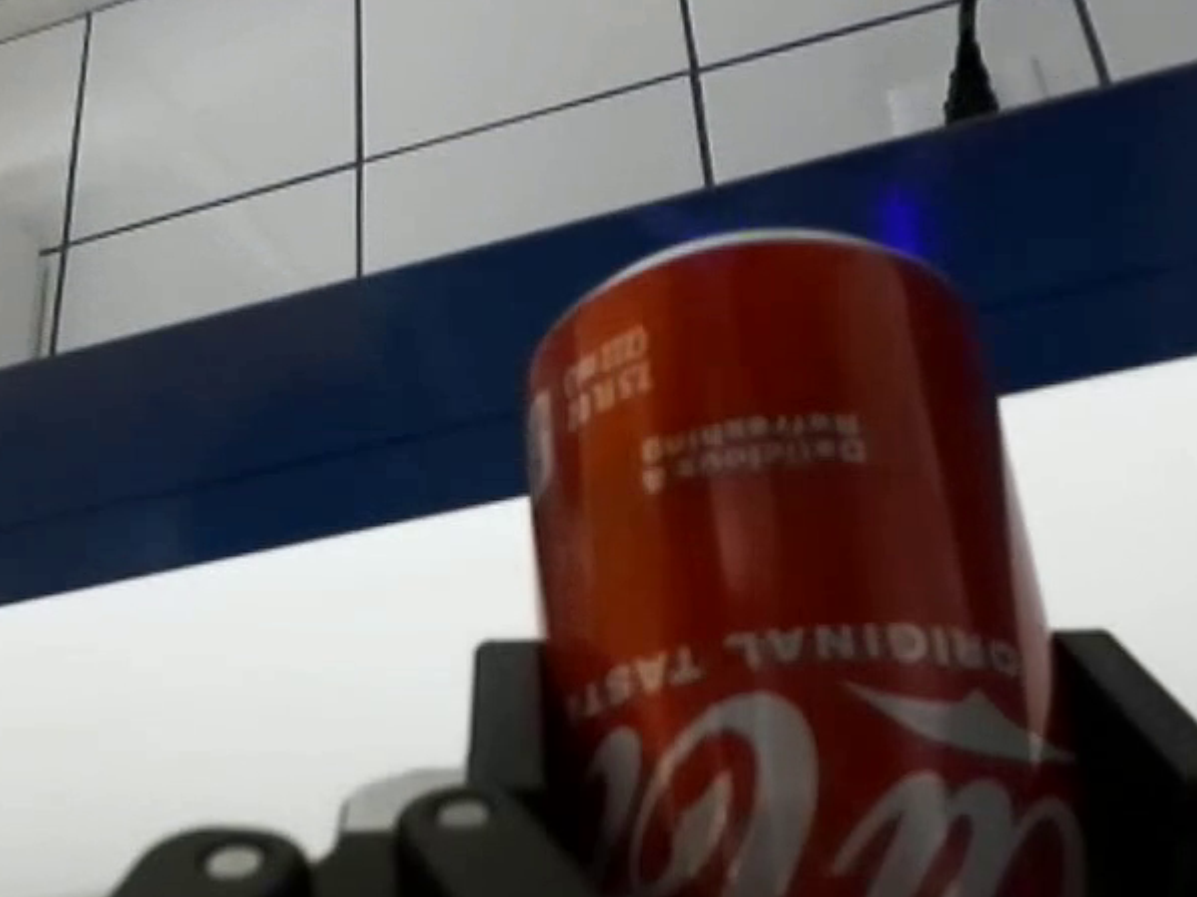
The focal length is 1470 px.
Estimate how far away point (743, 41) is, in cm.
79.0
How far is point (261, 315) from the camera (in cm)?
36.5
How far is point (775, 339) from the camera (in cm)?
15.3
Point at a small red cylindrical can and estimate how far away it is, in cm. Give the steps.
Location: (795, 621)
Edges: (565, 710), (1040, 606)
Span in pixels = √((1040 − 565)² + (710 − 606)²) = 486 px
Physical span ≈ 4.9 cm
Depth = focal length × physical span ÷ span in pixels = 1470 × 4.9 ÷ 486 = 14.8 cm
